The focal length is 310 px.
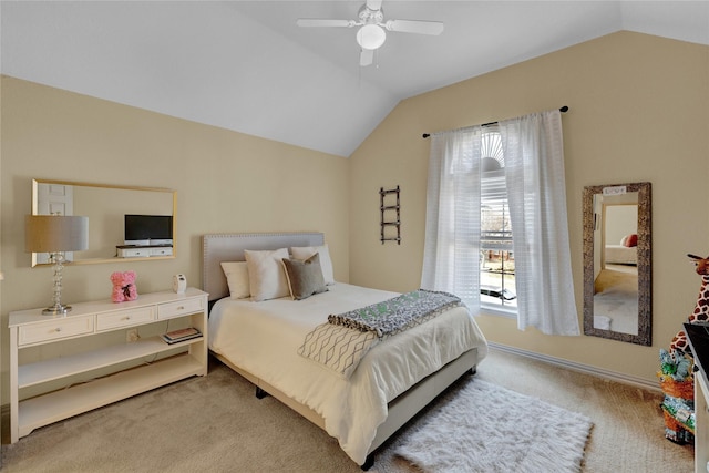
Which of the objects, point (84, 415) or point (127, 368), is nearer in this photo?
point (84, 415)

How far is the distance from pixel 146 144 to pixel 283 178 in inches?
58.1

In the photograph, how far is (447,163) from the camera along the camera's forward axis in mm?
3574

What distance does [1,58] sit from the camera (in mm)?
2076

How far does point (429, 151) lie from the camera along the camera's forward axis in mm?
3834

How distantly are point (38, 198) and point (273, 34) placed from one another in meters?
2.21

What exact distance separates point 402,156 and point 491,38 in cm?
163

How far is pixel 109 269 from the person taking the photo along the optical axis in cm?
264

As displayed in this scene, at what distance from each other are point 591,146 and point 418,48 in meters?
1.81

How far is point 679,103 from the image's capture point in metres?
2.42

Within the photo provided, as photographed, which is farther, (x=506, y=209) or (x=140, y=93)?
(x=506, y=209)

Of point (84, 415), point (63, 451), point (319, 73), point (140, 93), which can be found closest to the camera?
point (63, 451)

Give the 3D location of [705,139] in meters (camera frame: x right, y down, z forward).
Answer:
(2.62, -0.73, 2.32)

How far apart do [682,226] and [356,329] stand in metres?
2.66

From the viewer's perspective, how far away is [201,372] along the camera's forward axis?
2768mm

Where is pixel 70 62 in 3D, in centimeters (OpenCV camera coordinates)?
(-207, -127, 227)

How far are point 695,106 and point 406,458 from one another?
3268mm

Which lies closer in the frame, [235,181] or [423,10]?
[423,10]

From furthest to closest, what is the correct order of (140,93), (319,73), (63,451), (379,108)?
(379,108)
(319,73)
(140,93)
(63,451)

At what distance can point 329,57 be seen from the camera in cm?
311

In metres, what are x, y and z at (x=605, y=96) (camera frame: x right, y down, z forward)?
(2.20, -1.22, 2.72)

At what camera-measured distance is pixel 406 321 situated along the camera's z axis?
2.12m

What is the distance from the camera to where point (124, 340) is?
8.80 ft
